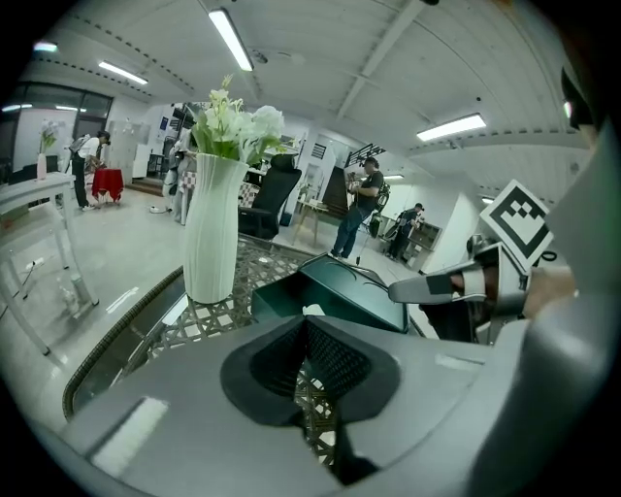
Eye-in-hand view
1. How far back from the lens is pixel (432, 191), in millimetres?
Pixel (432, 191) sits about 3356 mm away.
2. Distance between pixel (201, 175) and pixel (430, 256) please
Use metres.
Close to 4.547 m.
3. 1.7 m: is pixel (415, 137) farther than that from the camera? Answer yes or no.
Yes.
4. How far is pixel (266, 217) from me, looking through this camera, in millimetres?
Its depth is about 1168 mm.
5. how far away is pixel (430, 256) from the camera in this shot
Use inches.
About 125.5 in from the camera.
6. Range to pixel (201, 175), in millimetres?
Estimated at 156 mm.
